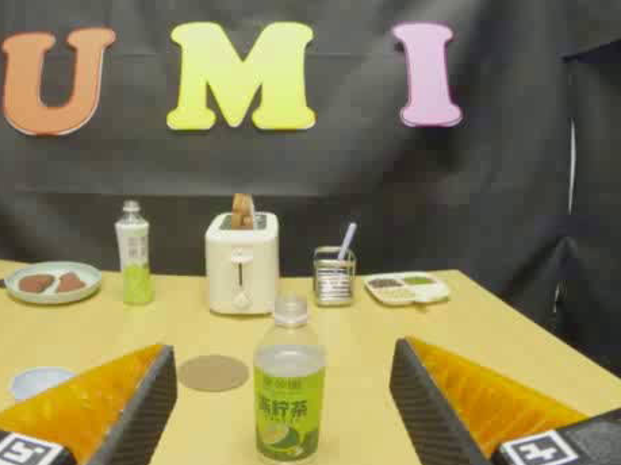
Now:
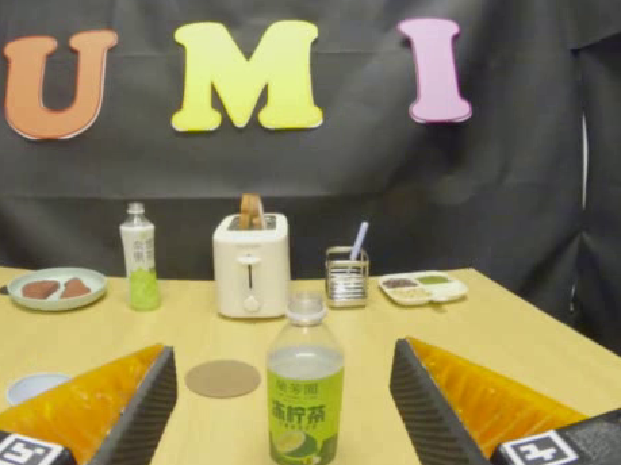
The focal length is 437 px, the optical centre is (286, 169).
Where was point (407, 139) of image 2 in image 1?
[398, 142]
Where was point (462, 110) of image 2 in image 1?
[452, 115]
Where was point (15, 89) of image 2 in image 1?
[13, 85]
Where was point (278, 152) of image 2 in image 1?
[270, 152]
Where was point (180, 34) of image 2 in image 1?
[177, 33]
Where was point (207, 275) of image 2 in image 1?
[199, 271]
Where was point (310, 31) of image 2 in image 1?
[305, 34]
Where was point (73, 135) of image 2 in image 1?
[70, 132]
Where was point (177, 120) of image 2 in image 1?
[172, 119]
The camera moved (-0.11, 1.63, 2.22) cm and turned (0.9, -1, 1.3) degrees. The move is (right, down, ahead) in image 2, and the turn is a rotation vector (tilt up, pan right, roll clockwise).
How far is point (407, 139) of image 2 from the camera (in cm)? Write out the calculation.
In image 1: (398, 142)
Lens distortion: small
Without the rotation = (398, 142) rotated by (-0.9, 1, -1.3) degrees = (405, 146)
Parallax in y = 146 - 139 = 7 px, too small to triangulate
Estimated depth: about 98.5 cm
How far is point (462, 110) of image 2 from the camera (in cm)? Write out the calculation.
In image 1: (452, 115)
Lens distortion: too large to triangulate
Estimated depth: about 99.5 cm
